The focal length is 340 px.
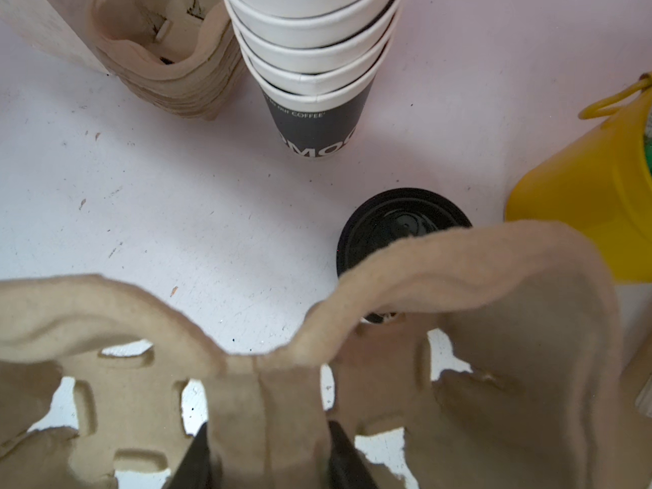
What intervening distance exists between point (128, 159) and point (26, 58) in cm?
17.1

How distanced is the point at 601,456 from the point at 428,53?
299 millimetres

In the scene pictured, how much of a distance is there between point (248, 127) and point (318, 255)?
5.03 inches

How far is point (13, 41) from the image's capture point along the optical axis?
0.316m

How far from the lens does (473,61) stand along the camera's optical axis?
0.319 metres

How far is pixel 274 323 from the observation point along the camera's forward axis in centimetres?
27.6

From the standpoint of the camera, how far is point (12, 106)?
0.304m

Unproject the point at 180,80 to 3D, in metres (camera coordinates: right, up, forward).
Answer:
(-0.103, 0.108, 0.224)

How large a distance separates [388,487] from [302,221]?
213mm

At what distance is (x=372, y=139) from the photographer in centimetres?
30.5

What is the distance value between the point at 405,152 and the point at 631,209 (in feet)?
0.491

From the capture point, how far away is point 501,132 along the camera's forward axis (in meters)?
0.308

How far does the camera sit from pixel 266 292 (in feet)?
0.919

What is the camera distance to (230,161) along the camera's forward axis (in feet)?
0.979

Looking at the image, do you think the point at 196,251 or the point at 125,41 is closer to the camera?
the point at 125,41

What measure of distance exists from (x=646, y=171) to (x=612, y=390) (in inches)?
4.69

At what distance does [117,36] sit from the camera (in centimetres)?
23.6

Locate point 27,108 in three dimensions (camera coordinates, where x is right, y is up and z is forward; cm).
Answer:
(-30.9, 13.3, 30.4)

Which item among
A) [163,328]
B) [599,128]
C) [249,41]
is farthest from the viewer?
[599,128]

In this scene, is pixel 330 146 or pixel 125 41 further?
pixel 330 146

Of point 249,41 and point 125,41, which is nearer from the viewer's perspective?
point 249,41

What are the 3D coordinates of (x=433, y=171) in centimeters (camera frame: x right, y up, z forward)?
(8.5, 5.7, 30.1)

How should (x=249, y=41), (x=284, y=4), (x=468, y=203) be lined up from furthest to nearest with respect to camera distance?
(x=468, y=203) → (x=249, y=41) → (x=284, y=4)
